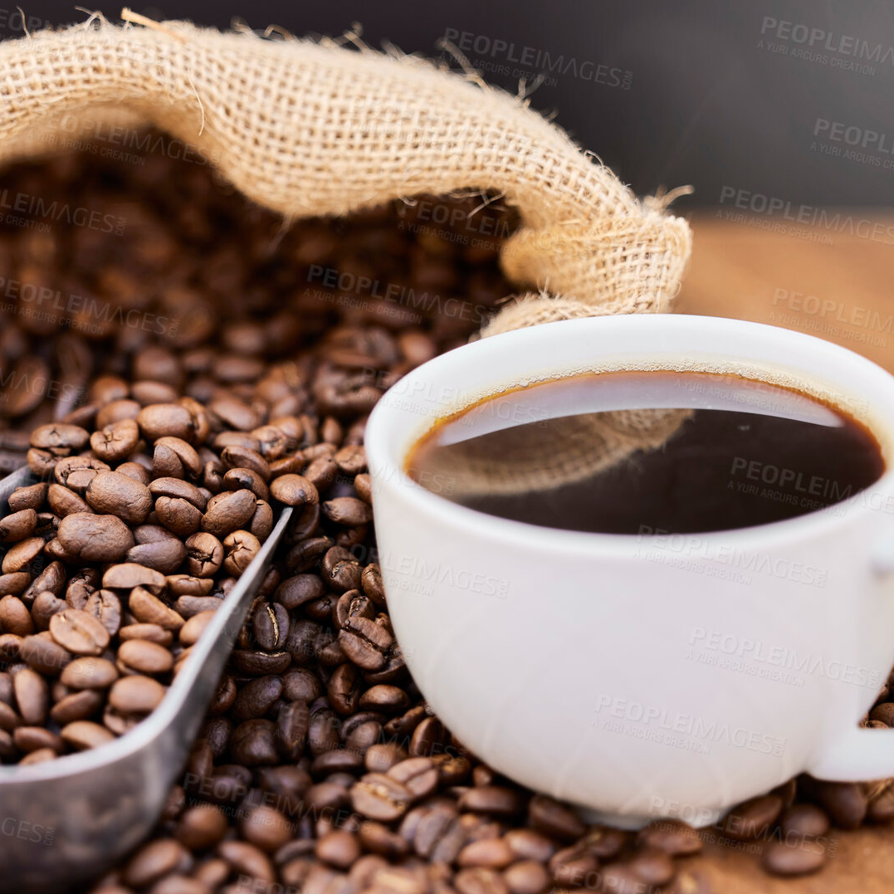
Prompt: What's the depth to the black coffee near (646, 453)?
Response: approx. 29.3 cm

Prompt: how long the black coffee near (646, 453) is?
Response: approx. 8.6 cm

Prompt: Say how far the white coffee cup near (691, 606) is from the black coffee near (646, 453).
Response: approx. 6.6 cm

